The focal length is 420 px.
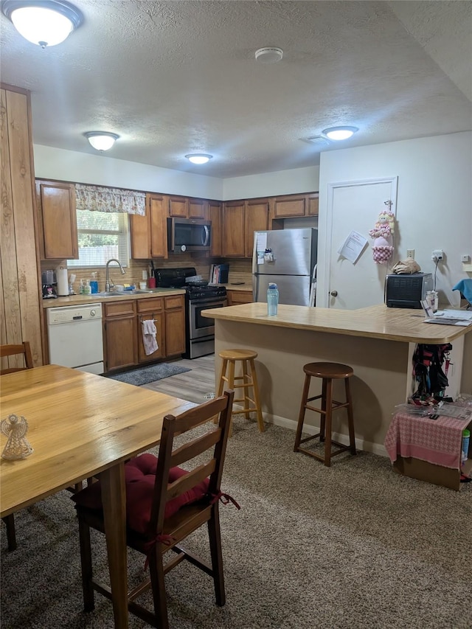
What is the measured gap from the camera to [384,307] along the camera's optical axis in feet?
12.6

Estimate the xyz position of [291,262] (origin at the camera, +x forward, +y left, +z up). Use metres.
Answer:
(5.45, -0.72, 0.67)

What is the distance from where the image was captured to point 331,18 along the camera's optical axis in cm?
205

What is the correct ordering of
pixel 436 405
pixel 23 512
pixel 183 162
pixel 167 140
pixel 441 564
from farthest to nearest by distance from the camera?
pixel 183 162 > pixel 167 140 > pixel 436 405 > pixel 23 512 > pixel 441 564

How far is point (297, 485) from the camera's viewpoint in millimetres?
2492

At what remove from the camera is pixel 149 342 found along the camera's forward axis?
515 centimetres

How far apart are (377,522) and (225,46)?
2650 mm

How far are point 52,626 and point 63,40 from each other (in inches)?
104

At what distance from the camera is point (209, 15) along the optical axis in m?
2.03

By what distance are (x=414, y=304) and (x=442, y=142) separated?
168 cm

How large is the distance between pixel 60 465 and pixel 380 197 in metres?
4.24

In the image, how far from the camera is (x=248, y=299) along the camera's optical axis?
19.7ft

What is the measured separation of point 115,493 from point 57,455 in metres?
0.21

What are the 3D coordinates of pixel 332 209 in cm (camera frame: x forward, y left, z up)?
(489, -112, 121)

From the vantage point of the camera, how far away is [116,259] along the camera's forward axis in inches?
218

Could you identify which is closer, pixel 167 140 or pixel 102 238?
pixel 167 140

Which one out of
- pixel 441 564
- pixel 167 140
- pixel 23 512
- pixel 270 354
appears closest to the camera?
pixel 441 564

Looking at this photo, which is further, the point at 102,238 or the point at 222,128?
the point at 102,238

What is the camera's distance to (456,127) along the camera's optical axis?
152 inches

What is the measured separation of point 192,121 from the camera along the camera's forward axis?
143 inches

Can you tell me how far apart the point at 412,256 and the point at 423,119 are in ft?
4.43

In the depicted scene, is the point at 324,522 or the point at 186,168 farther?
the point at 186,168

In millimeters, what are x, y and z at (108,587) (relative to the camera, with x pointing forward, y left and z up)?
(1646, 496, -1063)
